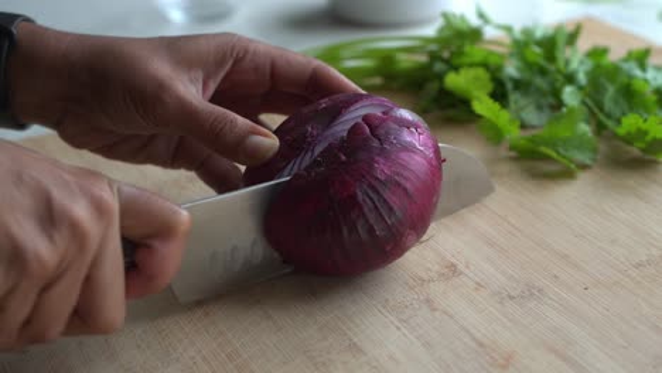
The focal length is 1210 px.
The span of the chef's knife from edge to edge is 1.7 inches.
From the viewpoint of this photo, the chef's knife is 22.6 inches away.
